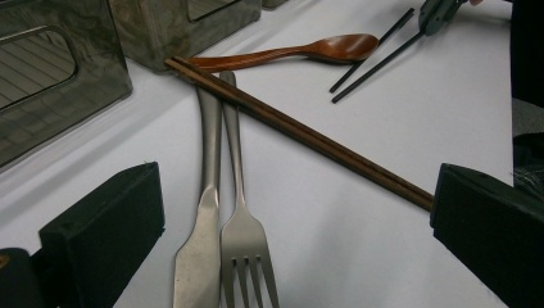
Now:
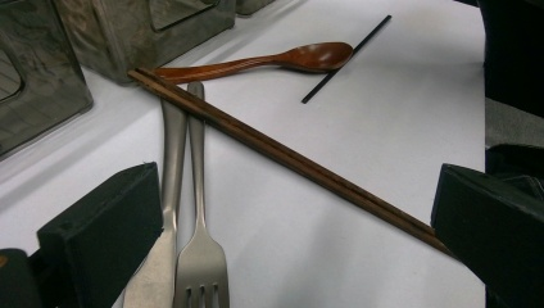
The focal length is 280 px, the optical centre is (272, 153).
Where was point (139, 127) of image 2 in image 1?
[176, 113]
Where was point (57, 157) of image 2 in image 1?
[103, 138]
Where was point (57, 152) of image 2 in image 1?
[103, 134]
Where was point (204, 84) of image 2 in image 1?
[235, 73]
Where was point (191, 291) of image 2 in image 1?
[236, 262]
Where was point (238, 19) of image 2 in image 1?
[263, 12]
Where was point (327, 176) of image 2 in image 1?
[359, 160]
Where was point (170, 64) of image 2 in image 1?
[201, 54]
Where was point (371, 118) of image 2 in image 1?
[397, 107]
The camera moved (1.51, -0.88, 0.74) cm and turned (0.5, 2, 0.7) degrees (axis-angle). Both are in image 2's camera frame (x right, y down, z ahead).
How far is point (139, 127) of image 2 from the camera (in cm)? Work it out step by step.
Match in image 1: (176, 113)
Lens distortion: small
With the camera's turn undone = (176, 113) rotated by (-0.5, -2, -0.7) degrees = (165, 116)
Shift in x = 165 - 139 = 26 px
Pixels from centre = 165 - 272 = -107 px
Depth = (focal length * move right - pixels from centre * move ahead) / shift = (280 * 1.51 - (-107) * 0.74) / 26 = (422.8 - (-79.18)) / 26 = 501.98 / 26 = 19.3 cm
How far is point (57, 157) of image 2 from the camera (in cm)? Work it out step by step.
Match in image 1: (103, 138)
Lens distortion: small
With the camera's turn undone = (103, 138) rotated by (-0.5, -2, -0.7) degrees = (89, 142)
Shift in x = 89 - 57 = 32 px
Pixels from centre = 89 - 272 = -183 px
Depth = (focal length * move right - pixels from centre * move ahead) / shift = (280 * 1.51 - (-183) * 0.74) / 32 = (422.8 - (-135.42)) / 32 = 558.22 / 32 = 17.4 cm
